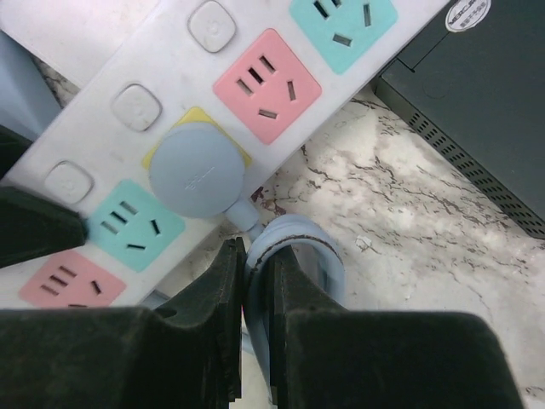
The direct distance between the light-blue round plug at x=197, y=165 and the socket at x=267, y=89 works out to 0.043 metres.
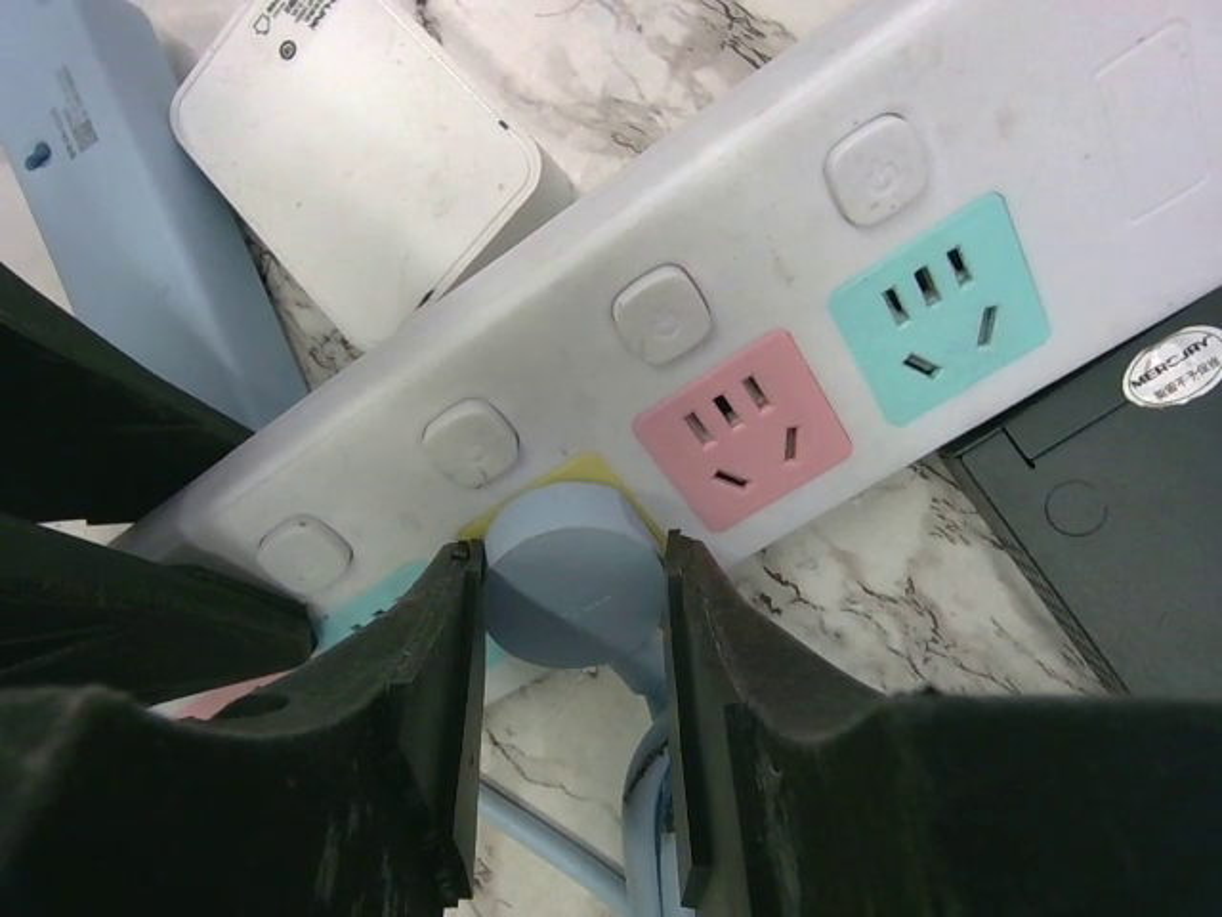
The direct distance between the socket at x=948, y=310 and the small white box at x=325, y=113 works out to 0.162 metres.
